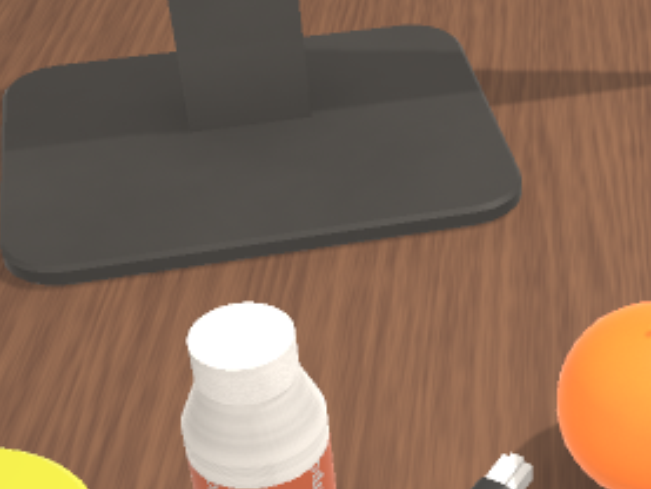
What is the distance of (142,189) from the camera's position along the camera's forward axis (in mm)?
647

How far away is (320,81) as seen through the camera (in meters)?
0.713

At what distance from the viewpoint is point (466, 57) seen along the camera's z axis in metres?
0.725

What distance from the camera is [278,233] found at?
61.3 centimetres

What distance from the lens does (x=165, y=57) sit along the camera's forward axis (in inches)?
29.16

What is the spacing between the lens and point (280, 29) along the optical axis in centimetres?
65.9

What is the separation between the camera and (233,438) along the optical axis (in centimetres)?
41.8

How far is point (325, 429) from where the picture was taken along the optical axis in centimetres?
43.4
